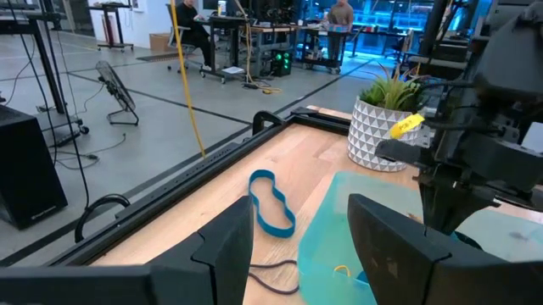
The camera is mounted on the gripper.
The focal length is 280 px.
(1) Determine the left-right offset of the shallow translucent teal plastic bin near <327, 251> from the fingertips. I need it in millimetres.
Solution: right 56 millimeters
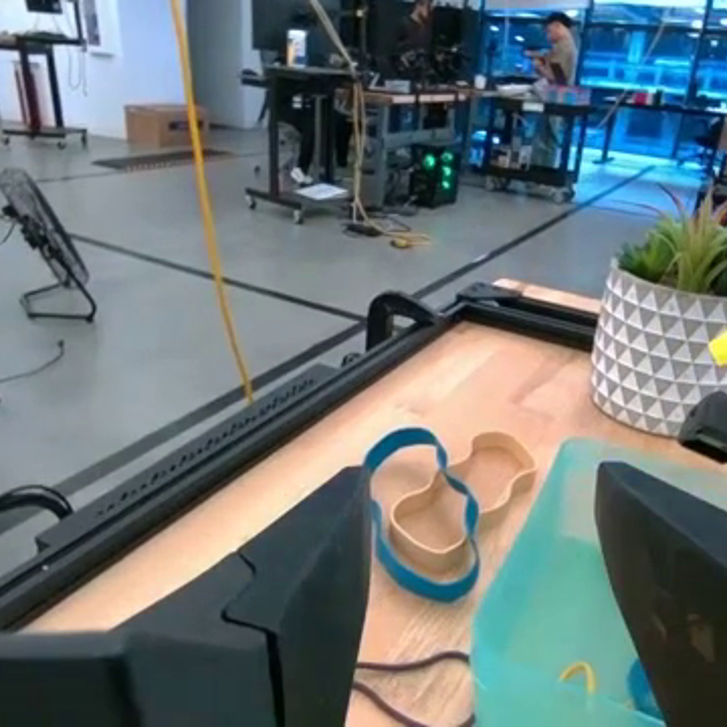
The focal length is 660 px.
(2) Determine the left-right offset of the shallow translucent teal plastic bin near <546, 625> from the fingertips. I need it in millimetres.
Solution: right 57 millimeters
